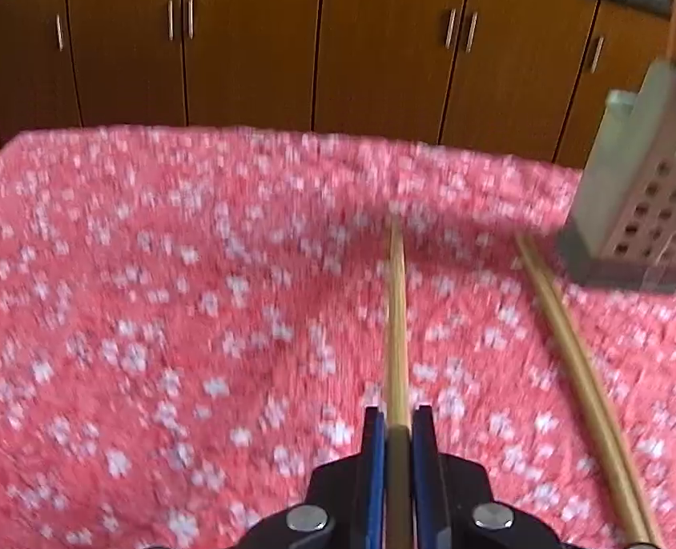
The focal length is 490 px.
Distance from the surface at (x=607, y=6) to the surface at (x=655, y=5)? (in metres) Leave out the unit. -> 0.166
Locate a red flowered tablecloth with one point. -> (x=78, y=387)
